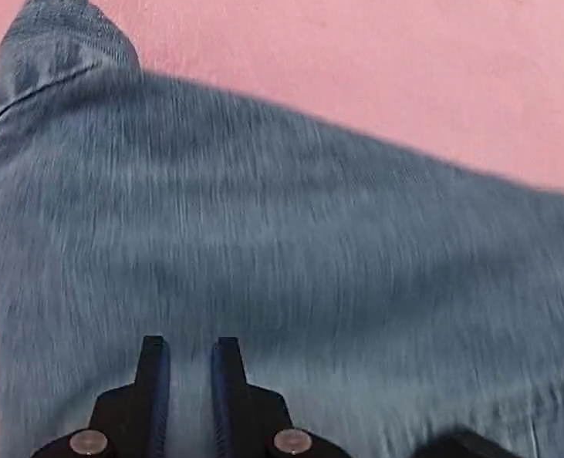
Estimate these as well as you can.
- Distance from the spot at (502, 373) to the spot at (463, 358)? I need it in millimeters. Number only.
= 21
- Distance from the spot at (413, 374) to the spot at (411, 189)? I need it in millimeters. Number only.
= 75
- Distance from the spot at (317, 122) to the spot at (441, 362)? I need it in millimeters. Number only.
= 108
